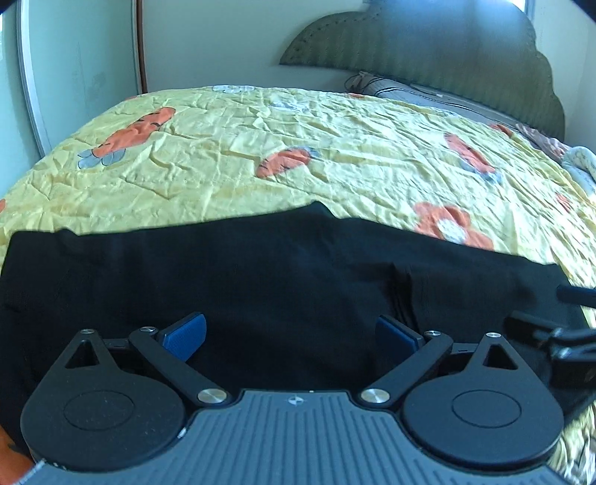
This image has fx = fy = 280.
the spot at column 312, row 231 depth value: 21.4 cm.
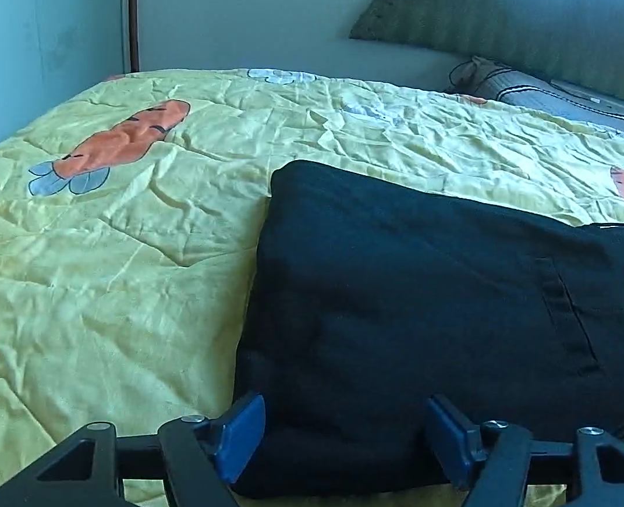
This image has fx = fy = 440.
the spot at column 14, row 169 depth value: 33.5 cm.
